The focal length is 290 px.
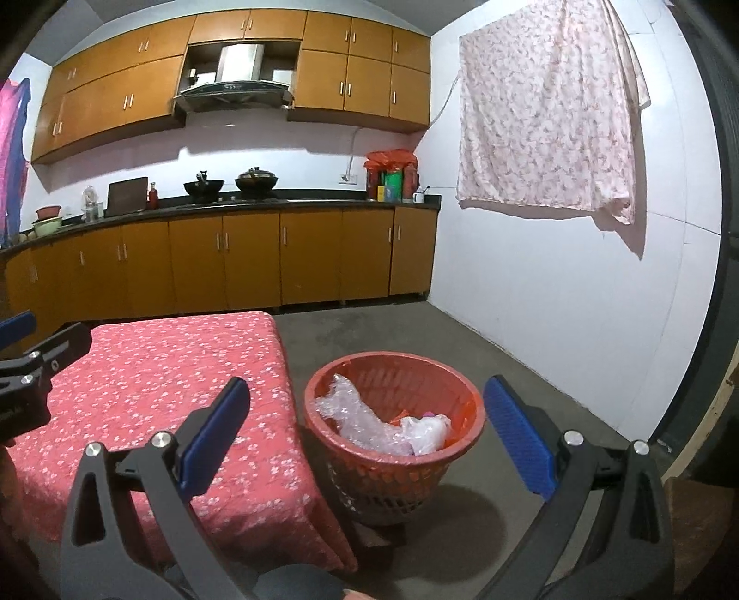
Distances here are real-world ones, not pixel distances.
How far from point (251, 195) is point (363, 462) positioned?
194.4cm

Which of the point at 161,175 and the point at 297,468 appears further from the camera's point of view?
the point at 161,175

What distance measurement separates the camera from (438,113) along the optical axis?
1.833 m

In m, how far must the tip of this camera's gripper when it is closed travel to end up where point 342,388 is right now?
0.245

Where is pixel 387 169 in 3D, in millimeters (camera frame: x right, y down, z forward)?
(163, -1075, 2132)

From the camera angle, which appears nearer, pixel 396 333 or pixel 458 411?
pixel 458 411

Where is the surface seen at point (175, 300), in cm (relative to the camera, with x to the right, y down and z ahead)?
(-128.1, -0.6, 158.3)

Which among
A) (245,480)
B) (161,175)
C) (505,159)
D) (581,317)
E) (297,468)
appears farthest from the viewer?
(161,175)

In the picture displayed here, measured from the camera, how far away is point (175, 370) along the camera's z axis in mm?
415

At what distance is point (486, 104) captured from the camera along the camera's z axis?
1.289 m

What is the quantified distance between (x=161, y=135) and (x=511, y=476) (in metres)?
2.991

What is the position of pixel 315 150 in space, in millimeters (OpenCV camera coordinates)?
(-430, -1248, 2084)

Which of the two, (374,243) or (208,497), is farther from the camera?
(374,243)

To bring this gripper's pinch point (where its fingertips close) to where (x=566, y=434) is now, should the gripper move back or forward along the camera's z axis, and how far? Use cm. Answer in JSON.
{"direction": "back", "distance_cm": 6.3}

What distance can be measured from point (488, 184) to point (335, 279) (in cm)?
118.2

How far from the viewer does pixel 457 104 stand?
1.610m

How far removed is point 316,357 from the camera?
4.695 feet

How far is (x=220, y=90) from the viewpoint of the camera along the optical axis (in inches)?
51.72

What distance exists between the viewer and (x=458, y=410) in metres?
0.448

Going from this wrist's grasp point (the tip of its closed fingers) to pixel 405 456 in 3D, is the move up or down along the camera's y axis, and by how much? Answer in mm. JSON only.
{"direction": "down", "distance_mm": 145}

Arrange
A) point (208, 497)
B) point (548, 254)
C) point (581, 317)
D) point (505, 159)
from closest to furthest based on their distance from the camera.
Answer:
point (208, 497) < point (581, 317) < point (548, 254) < point (505, 159)

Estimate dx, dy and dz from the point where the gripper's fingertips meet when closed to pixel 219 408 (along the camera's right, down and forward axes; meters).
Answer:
(-0.053, 0.001, -0.045)

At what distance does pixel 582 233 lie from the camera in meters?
0.973

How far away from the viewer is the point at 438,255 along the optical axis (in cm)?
209.3

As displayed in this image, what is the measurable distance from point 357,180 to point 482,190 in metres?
1.159

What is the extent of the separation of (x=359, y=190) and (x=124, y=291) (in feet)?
6.676

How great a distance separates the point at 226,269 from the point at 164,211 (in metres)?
0.583
